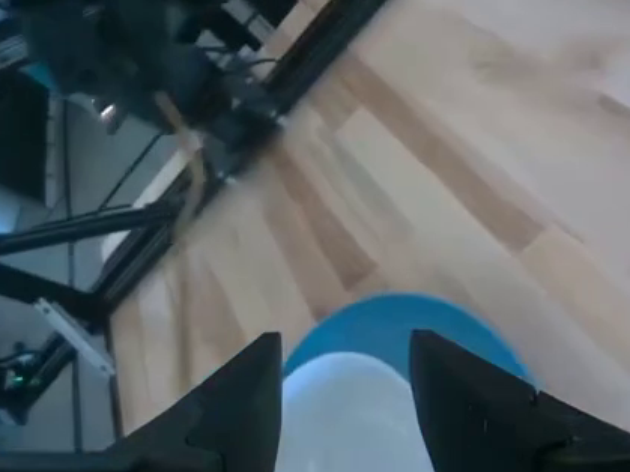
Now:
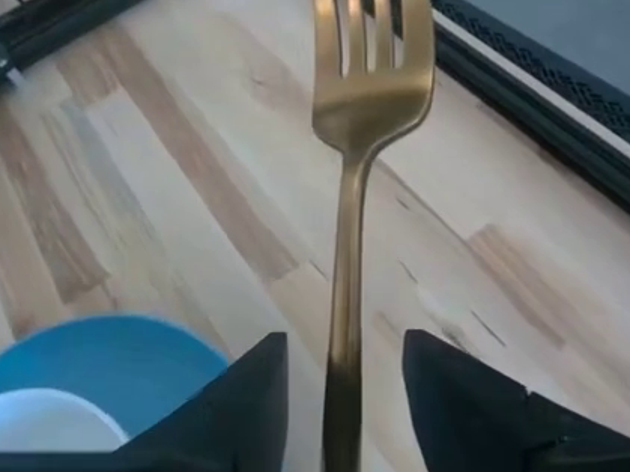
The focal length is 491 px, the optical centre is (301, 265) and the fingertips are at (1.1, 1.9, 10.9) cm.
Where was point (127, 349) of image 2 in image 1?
[398, 321]
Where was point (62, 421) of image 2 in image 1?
[360, 375]
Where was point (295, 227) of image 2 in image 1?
[534, 194]
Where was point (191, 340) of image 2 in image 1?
[448, 307]
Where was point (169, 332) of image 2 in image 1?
[428, 304]
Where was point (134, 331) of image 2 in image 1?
[400, 305]
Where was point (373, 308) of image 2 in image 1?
out of view
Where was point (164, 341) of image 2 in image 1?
[426, 311]
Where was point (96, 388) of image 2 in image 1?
[380, 353]
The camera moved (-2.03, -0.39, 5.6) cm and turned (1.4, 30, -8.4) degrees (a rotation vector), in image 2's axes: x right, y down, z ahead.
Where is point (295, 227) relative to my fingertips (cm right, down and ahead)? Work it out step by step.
Same point in image 1: (534, 194)
Lens distortion: small, but the point shifts too little to triangulate reliably
Depth by eye: about 36.4 cm
Right of the camera = (x - centre x) * depth / focal length = (295 - 301) * 36.4 / 491 = -0.4 cm
Down from the camera = (y - centre y) * depth / focal length = (227 - 265) * 36.4 / 491 = -2.8 cm
From the fingertips = (right, down, depth) - fingertips = (-0.4, -2.8, 36.4) - (1.1, 1.9, 10.9) = (-1.5, -4.7, 25.5) cm
Is that point where the fingertips would close? no
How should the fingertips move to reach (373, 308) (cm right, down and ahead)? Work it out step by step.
Same point in image 1: out of view, so can't triangulate
Depth by eye: about 32.6 cm
Right of the camera = (x - centre x) * depth / focal length = (373 - 301) * 32.6 / 491 = 4.8 cm
Down from the camera = (y - centre y) * depth / focal length = (308 - 265) * 32.6 / 491 = 2.9 cm
From the fingertips = (right, down, depth) - fingertips = (4.8, 2.9, 32.6) - (1.1, 1.9, 10.9) = (3.7, 1.0, 21.7) cm
Is that point where the fingertips would close? no
